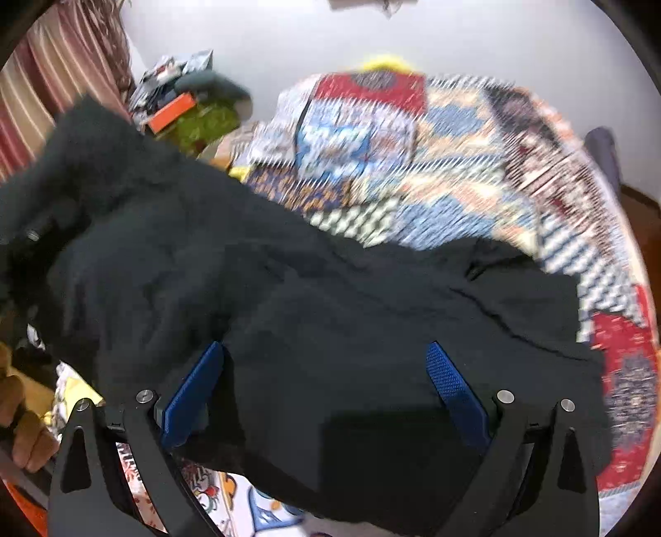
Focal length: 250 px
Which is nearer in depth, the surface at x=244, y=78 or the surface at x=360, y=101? surface at x=360, y=101
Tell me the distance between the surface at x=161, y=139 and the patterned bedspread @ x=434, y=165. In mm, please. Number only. 1564
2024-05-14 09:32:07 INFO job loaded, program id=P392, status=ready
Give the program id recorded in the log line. The program id is P392.
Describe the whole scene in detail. A large piece of black fabric, apparently a garment, is held up in front of a bed by two dark gripper jaws with blue pads. The bed is covered with a colorful patchwork spread, and a pile of assorted items sits near a striped curtain at the upper left. Part of a person's hand shows at the left edge, and a pale wall is behind the bed.
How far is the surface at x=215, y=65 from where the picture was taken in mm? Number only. 1133
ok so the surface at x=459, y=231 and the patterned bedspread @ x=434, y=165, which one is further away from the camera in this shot patterned bedspread @ x=434, y=165
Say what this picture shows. The picture shows a gripper with blue-padded jaws and a black piece of cloth over a bed with a colorful patchwork cover.
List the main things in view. Black cloth, patchwork bedspread, gripper jaws, striped curtain, pile of items, part of a hand, pale wall
